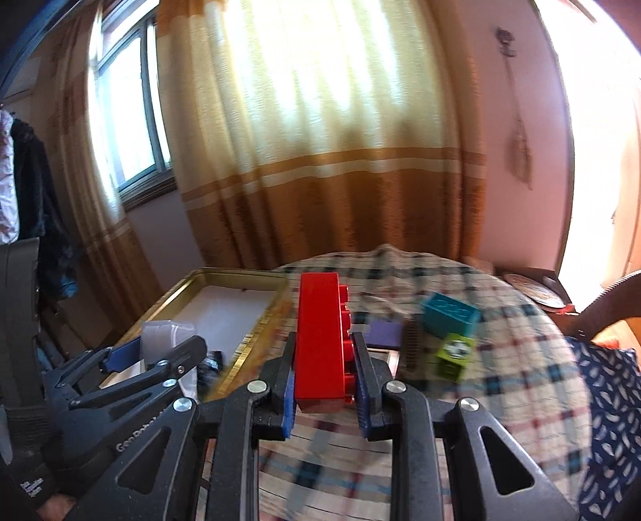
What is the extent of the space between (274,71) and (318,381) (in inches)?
29.45

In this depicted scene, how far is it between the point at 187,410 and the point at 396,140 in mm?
723

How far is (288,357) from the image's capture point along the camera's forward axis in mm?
97

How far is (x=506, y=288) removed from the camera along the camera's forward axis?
0.296 metres

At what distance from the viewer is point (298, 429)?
206mm

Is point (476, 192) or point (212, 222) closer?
point (476, 192)

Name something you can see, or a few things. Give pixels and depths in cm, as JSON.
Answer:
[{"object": "cloth", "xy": [500, 340], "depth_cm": 23.1}]

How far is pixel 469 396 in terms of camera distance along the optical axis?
0.192 meters

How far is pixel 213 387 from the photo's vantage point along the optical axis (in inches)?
8.13

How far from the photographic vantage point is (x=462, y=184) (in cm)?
53.6

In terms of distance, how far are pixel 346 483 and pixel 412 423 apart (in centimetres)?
15.9

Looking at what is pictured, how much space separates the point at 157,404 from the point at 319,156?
25.17 inches

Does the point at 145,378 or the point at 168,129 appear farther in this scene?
the point at 168,129

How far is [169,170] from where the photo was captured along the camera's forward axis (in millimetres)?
868

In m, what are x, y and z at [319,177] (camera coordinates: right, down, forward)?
(-0.009, -0.269, 0.634)

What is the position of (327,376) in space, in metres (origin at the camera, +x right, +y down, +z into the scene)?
(0.002, 0.038, 0.088)

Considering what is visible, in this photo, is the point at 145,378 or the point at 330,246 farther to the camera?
the point at 330,246

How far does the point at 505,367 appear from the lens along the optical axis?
19.9 cm
